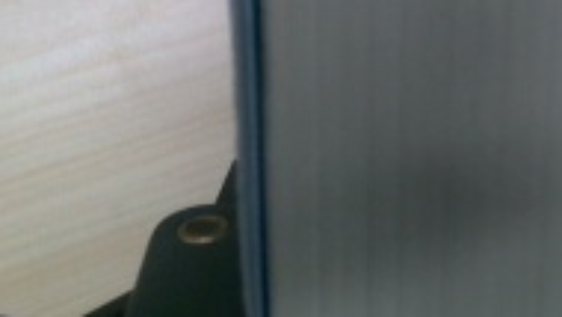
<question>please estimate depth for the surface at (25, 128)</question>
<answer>approx. 30.6 cm</answer>
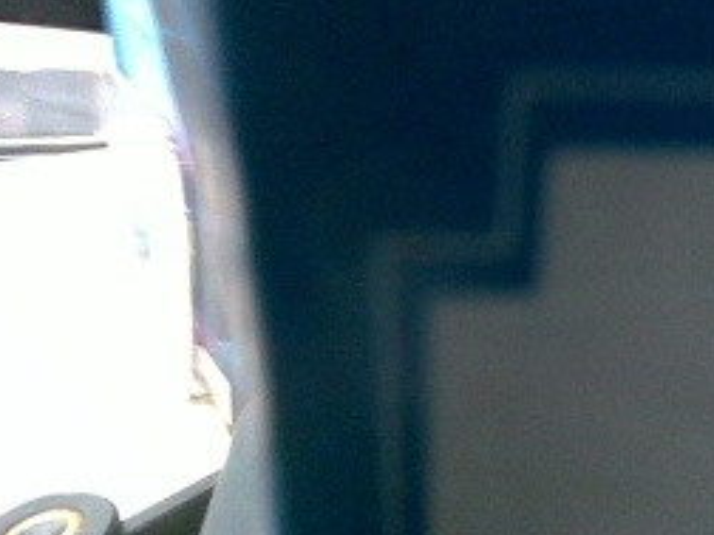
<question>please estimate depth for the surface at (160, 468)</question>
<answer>approx. 30.8 cm</answer>
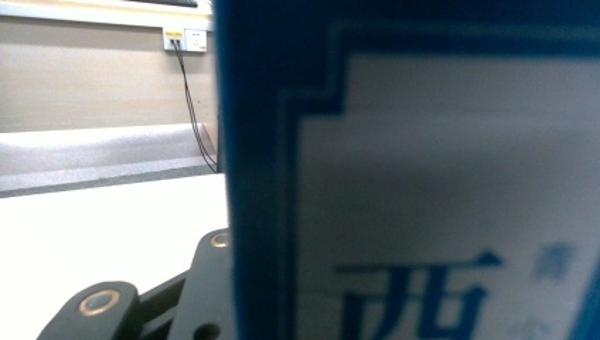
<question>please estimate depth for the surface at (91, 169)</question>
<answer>approx. 141.1 cm</answer>
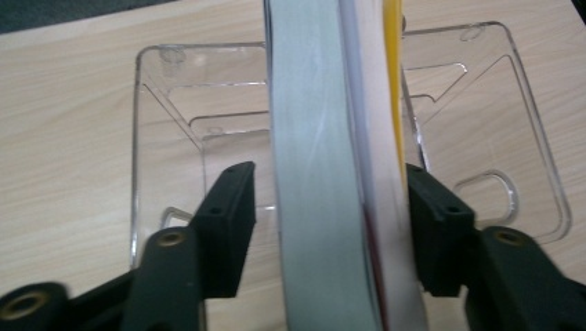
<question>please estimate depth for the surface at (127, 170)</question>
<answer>approx. 30.2 cm</answer>
